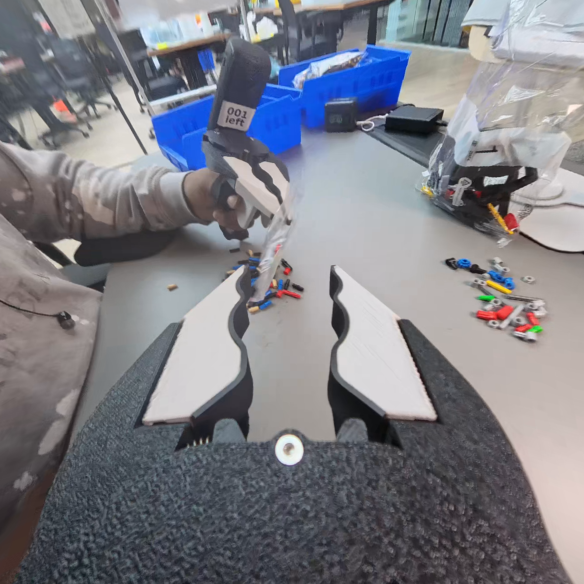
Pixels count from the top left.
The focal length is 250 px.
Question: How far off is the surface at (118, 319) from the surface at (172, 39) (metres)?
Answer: approximately 3.090 metres

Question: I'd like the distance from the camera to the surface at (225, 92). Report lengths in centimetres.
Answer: approximately 25.8 centimetres

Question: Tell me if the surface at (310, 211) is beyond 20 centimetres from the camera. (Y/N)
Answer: Y

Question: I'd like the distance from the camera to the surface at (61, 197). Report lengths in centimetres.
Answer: approximately 36.1 centimetres

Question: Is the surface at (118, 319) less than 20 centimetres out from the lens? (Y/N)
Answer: N

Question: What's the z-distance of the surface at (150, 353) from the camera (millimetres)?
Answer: approximately 79 millimetres

